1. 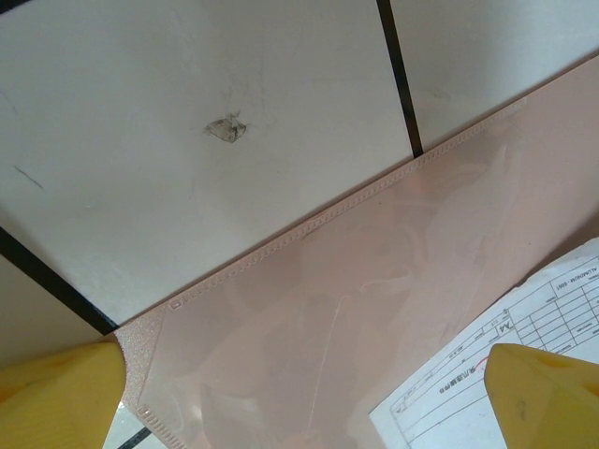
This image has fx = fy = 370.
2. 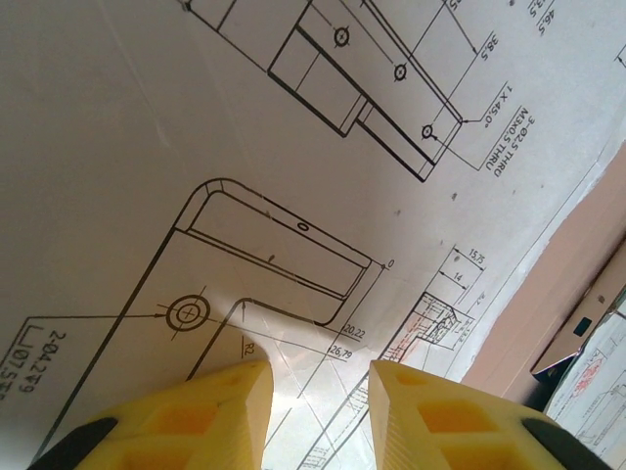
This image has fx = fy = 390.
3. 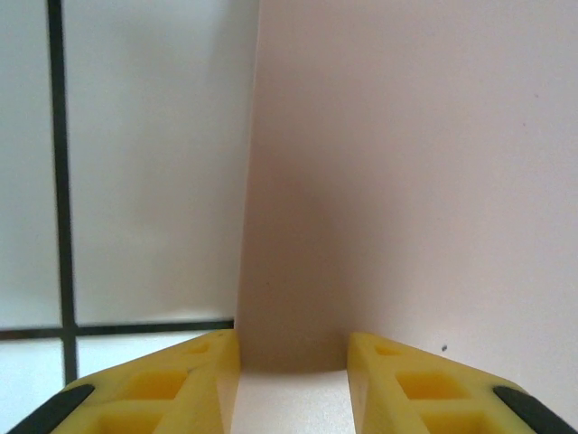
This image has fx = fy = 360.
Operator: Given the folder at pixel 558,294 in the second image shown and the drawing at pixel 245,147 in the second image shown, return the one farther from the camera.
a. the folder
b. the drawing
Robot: a
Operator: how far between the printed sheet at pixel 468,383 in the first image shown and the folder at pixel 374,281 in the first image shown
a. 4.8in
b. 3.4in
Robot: a
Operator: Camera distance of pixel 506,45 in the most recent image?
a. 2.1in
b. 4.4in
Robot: b
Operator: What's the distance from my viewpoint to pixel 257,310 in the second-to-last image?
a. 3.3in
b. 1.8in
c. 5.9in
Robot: a
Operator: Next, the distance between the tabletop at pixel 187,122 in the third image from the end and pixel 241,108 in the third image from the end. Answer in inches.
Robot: 0.5in.
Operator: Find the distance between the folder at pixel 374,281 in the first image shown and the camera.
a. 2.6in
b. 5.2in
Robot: b
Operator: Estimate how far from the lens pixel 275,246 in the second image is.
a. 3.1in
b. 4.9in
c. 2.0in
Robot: a
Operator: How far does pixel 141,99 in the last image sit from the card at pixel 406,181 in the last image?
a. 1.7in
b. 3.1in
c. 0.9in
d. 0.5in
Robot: b
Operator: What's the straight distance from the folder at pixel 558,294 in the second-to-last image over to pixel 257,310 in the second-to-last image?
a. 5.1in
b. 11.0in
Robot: a
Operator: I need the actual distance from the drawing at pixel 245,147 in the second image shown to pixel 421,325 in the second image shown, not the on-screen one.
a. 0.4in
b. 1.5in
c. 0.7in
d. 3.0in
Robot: d
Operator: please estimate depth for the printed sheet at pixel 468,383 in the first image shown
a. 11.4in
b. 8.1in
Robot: b
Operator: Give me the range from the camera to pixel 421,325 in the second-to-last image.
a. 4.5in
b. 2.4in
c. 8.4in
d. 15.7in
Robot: a
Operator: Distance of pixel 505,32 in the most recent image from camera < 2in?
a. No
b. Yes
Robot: a
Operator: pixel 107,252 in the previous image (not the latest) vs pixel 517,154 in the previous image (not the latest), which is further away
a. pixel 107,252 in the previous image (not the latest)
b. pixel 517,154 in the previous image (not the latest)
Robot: b
